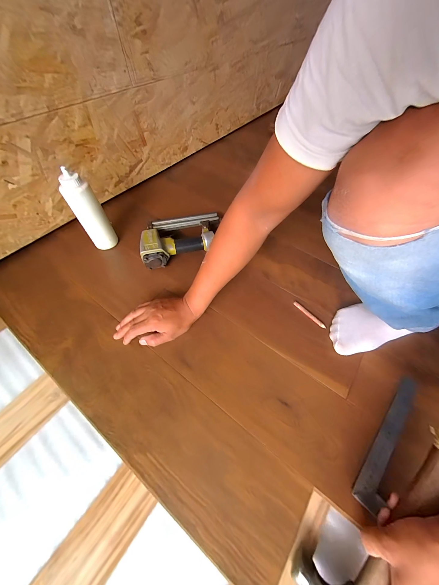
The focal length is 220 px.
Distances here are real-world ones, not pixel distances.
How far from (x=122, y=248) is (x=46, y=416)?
40.9 cm

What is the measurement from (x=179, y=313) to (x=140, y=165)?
23.06 inches

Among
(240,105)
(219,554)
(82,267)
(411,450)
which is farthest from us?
(240,105)

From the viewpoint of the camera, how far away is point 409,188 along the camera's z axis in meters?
0.151

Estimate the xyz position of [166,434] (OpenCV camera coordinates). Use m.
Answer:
(-0.088, 0.240, 0.383)

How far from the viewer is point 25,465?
382 millimetres

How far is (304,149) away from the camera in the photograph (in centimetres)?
19.9

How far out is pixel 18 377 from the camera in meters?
0.456

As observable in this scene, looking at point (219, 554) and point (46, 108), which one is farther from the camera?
point (46, 108)

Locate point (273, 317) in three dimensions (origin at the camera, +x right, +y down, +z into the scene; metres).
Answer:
(0.126, 0.058, 0.502)

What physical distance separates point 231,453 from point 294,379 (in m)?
0.173

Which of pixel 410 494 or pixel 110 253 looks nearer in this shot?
pixel 410 494

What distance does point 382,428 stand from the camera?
38.6cm

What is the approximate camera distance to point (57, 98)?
501 mm

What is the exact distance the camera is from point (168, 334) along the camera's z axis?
1.472 ft

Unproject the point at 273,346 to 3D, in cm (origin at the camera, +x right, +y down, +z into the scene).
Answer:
(11.9, 11.7, 47.1)

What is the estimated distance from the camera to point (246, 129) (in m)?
1.053

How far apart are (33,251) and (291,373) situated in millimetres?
717

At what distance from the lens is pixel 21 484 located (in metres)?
0.369

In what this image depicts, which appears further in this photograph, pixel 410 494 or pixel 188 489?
pixel 188 489

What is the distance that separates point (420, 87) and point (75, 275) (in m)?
0.662

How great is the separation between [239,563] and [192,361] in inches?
11.15

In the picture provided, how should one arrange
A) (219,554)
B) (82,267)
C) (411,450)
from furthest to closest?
(82,267) → (411,450) → (219,554)
